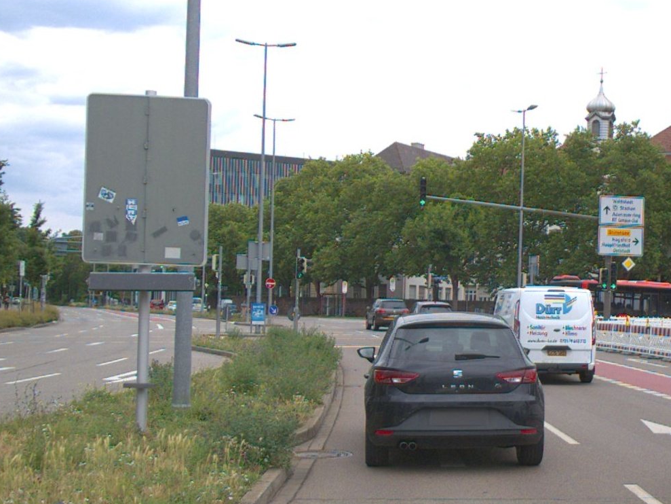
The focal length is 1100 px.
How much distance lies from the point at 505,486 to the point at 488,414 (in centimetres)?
62

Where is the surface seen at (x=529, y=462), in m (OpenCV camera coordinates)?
(1.79, 1.85, 9.97)

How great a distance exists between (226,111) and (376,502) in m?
4.48

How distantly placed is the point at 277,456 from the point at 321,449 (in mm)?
2383

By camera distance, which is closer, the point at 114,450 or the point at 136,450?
the point at 114,450

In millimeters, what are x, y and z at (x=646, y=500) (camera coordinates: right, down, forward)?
(2431, 1854, 8318)

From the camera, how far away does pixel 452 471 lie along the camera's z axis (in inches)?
395

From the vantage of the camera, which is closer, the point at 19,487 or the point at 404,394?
the point at 19,487

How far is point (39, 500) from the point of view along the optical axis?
7.09 metres

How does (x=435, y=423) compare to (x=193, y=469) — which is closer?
(x=193, y=469)

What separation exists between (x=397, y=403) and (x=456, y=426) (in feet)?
1.83

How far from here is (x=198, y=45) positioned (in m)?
13.6

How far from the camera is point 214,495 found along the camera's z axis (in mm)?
7656

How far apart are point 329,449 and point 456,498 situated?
130 inches

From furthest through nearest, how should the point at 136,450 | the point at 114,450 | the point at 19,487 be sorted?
the point at 136,450 > the point at 114,450 > the point at 19,487

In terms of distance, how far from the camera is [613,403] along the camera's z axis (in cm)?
1763

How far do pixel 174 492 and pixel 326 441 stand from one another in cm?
493

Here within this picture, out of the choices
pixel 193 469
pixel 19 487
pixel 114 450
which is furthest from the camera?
pixel 114 450

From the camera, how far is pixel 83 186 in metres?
11.0

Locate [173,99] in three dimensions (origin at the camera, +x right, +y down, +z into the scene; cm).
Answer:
(-159, -143, 1123)

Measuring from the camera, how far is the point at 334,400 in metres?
18.6

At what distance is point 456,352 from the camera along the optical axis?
9.55m

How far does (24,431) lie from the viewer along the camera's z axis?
1086 centimetres
